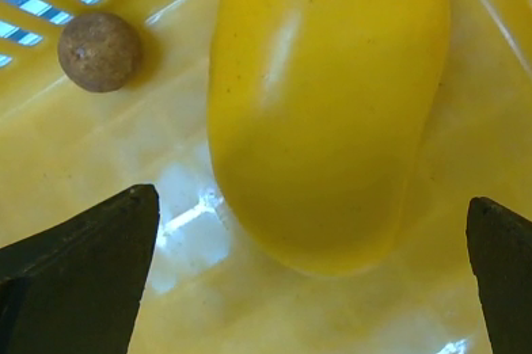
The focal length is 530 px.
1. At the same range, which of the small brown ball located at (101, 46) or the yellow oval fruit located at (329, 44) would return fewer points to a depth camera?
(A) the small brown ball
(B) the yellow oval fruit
(A) the small brown ball
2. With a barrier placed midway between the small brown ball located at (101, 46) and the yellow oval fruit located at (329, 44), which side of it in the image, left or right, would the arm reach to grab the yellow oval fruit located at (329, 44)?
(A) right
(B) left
(A) right
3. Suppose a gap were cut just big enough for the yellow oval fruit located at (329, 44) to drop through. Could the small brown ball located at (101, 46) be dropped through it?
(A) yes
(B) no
(A) yes
